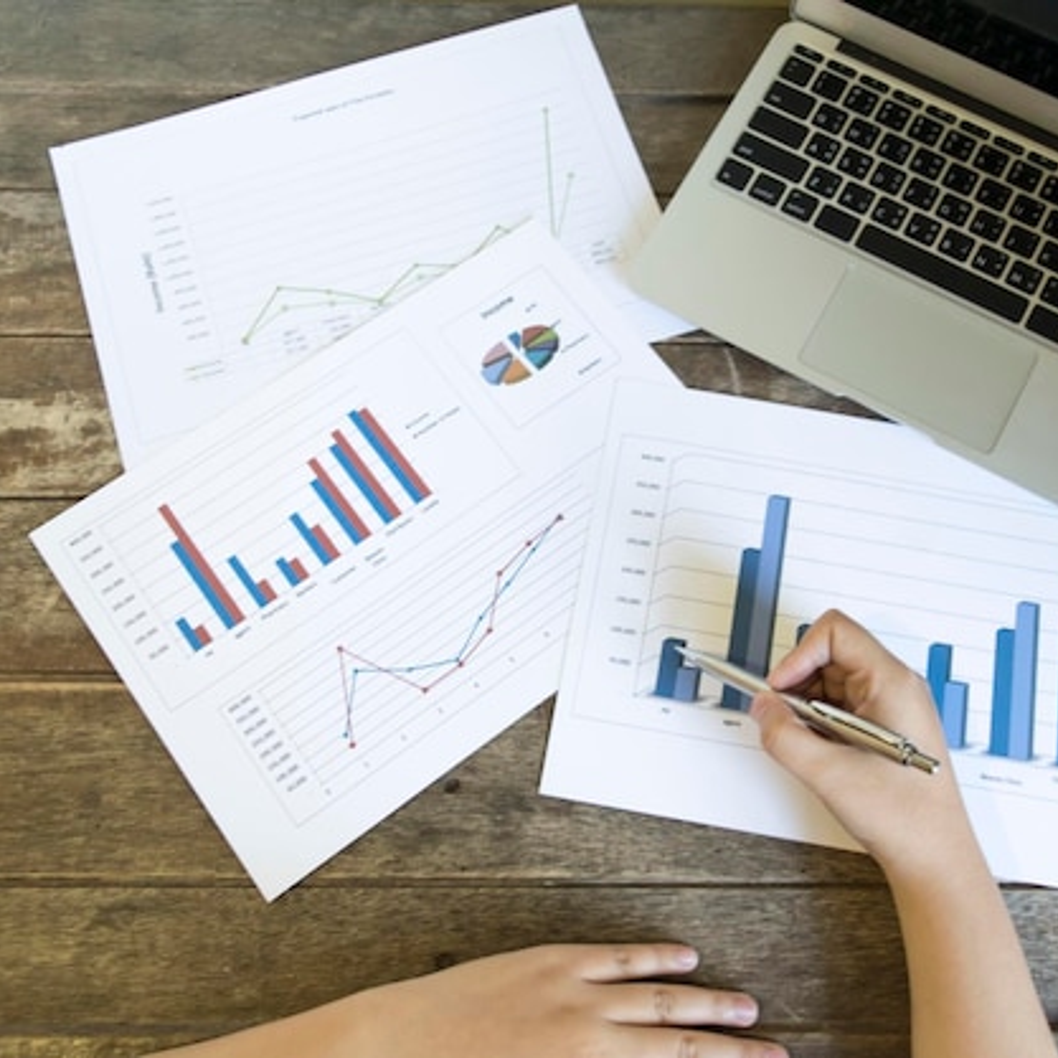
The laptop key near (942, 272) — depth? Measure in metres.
~0.913 metres
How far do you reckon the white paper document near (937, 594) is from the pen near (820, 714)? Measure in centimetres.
~10.9 centimetres
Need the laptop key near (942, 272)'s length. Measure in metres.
~0.091 metres
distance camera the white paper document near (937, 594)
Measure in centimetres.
~88.1 centimetres
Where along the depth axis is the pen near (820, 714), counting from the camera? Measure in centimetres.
~81.1 centimetres
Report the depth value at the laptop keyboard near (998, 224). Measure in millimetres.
~914 millimetres
